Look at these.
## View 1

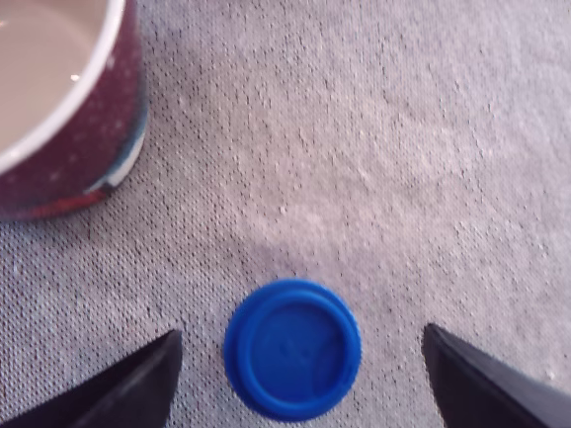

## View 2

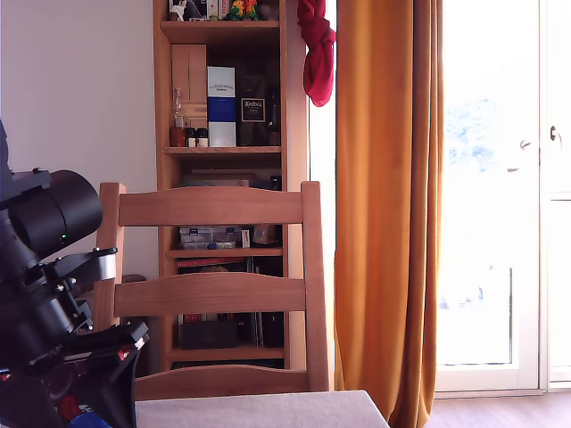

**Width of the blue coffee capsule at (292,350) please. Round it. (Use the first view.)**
around 4 centimeters

